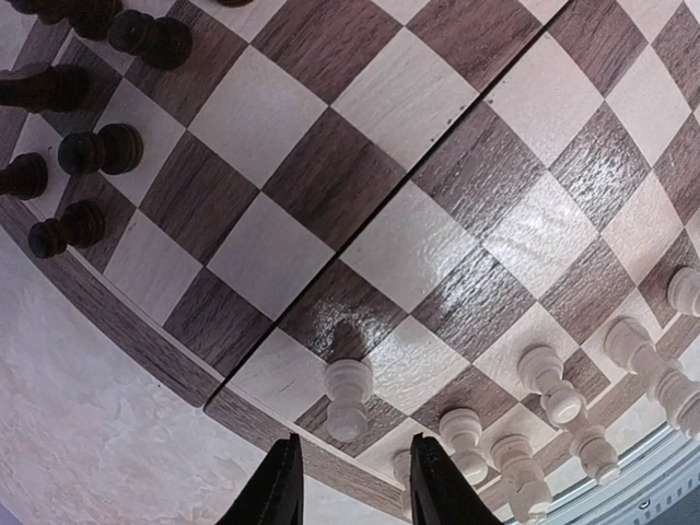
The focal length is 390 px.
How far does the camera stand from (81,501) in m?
0.216

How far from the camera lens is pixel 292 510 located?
0.261ft

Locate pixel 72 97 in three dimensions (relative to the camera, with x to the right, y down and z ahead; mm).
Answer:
(-89, -53, 94)

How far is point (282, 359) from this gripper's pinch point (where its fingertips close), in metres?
0.044

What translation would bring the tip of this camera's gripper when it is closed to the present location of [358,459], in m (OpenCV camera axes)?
(0.002, 0.028, 0.047)

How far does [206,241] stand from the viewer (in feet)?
0.370

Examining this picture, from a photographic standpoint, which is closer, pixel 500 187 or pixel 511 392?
pixel 500 187

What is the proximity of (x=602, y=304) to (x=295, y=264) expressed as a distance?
10.6 centimetres

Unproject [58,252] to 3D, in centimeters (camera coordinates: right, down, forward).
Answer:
(-8.9, -0.3, 9.4)

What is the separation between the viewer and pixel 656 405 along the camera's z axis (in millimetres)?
163

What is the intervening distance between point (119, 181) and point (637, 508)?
366 mm

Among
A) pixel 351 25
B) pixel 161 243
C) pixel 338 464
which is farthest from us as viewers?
pixel 338 464

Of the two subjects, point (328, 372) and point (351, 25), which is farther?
point (328, 372)

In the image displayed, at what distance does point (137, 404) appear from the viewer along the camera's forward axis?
6.69 inches

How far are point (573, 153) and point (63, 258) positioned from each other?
17.8 cm

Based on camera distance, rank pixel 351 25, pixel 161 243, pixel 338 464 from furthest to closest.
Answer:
pixel 338 464, pixel 161 243, pixel 351 25

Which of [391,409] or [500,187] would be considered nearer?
[500,187]

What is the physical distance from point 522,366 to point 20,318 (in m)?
0.246

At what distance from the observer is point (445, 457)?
7.8 cm

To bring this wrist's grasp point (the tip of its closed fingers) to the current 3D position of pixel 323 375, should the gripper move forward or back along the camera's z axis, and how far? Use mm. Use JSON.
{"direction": "forward", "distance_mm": 32}

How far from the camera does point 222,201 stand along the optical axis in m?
0.109

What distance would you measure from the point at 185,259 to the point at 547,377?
123 millimetres

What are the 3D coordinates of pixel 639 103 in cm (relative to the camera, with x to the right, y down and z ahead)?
(9.2, -5.1, 9.2)

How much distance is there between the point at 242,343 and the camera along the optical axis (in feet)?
0.406

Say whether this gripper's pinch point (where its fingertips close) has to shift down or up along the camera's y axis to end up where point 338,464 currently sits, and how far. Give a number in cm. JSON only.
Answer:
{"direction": "down", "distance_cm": 3.1}

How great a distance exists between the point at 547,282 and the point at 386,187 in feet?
0.199

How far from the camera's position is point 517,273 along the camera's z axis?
113 mm
